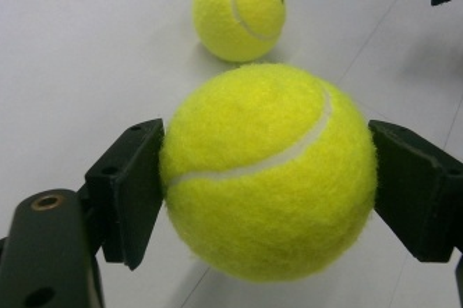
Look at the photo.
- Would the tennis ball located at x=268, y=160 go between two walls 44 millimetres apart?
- no
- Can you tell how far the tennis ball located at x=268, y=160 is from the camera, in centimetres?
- 7.7 centimetres
